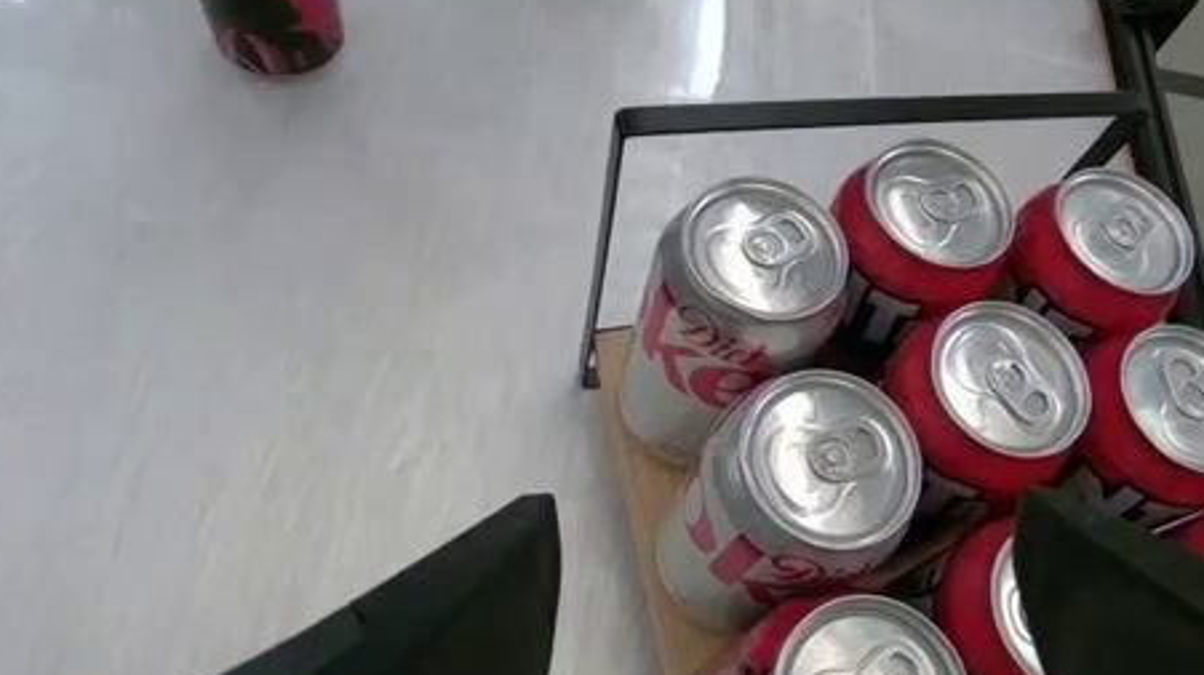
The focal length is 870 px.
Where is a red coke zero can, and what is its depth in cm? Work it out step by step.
Location: (1101, 254)
Edge pixels: (1013, 253), (1191, 253)
Size in the image = 1191 - 1013 = 178 px
True size: about 6.4 cm
Depth = focal length * true size / size in the image = 870 * 6.4 / 178 = 31.3 cm
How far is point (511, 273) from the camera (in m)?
0.45
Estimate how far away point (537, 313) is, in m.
0.45
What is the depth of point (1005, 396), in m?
0.27
